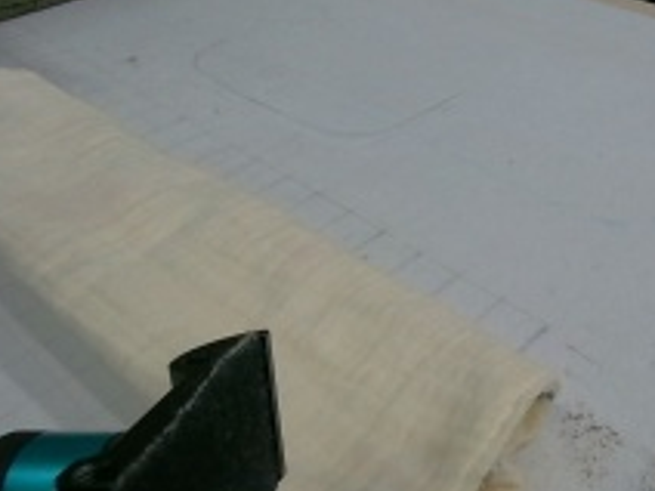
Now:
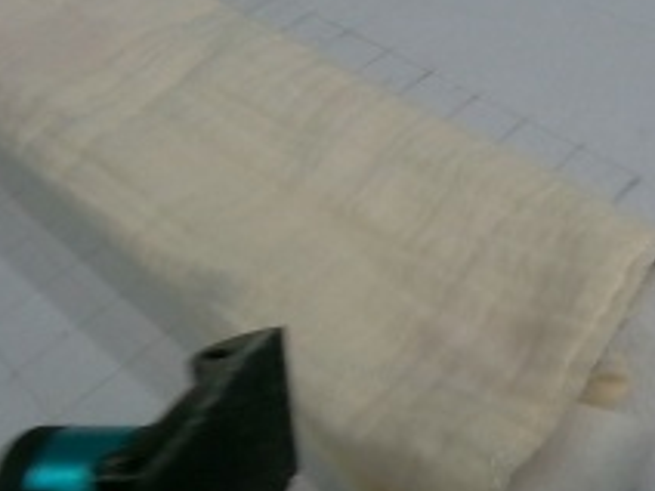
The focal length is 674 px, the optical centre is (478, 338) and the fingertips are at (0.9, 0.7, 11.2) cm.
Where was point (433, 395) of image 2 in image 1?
out of view
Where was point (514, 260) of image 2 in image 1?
[431, 392]
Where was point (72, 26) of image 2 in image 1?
[95, 188]
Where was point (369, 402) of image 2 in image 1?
out of view
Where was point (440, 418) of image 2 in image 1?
out of view
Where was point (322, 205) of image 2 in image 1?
[282, 340]
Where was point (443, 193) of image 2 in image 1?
[379, 334]
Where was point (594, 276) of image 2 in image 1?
[489, 406]
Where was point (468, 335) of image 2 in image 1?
[391, 450]
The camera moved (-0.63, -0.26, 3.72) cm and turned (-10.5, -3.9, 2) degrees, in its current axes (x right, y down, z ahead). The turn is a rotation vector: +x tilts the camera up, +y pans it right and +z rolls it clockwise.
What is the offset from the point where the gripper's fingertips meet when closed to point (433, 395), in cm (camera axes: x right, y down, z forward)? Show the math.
Same point in image 1: out of view, so can't triangulate
Estimated depth ≈ 12.2 cm
Right of the camera = (x - centre x) * depth / focal length = (433 - 478) * 12.2 / 674 = -0.8 cm
Down from the camera = (y - centre y) * depth / focal length = (395 - 338) * 12.2 / 674 = 1.0 cm
From the fingertips = (right, down, depth) - fingertips = (-0.8, 1.0, 12.2) - (0.9, 0.7, 11.2) = (-1.7, 0.3, 1.0) cm
Between the fingers? maybe
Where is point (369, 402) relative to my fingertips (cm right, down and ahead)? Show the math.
Same point in image 1: out of view, so can't triangulate
Estimated depth ≈ 12.4 cm
Right of the camera = (x - centre x) * depth / focal length = (369 - 478) * 12.4 / 674 = -2.0 cm
Down from the camera = (y - centre y) * depth / focal length = (402 - 338) * 12.4 / 674 = 1.2 cm
From the fingertips = (right, down, depth) - fingertips = (-2.0, 1.2, 12.4) - (0.9, 0.7, 11.2) = (-2.9, 0.5, 1.2) cm
Between the fingers? maybe
